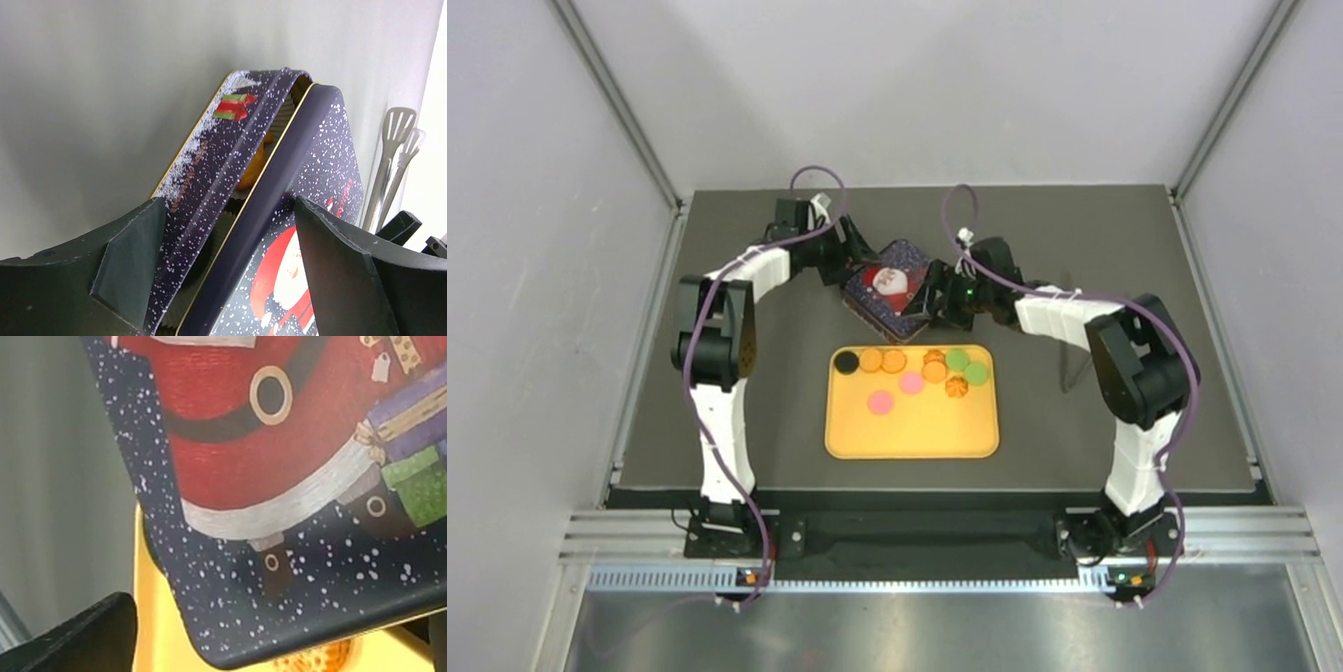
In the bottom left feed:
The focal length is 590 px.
Q1. How far away from the viewer does the spot at (210, 457) sit?
A1. Measured from the camera, the spot at (210, 457) is 15.6 cm away.

Q2. What distance separates the spot at (173, 411) from the camera?
A2. The estimated depth of the spot at (173, 411) from the camera is 16.5 cm.

Q3. At what distance from the camera does the spot at (18, 658) appear?
A3. Relative to the camera, the spot at (18, 658) sits at a depth of 10.2 cm.

Q4. Distance from camera: which is greater, the spot at (188, 458) or the spot at (322, 393)?
A4. Between the spot at (188, 458) and the spot at (322, 393), the object deeper in the scene is the spot at (188, 458).

Q5. What's the depth of the spot at (197, 633) in this frame?
A5. The camera is separated from the spot at (197, 633) by 17.6 cm.

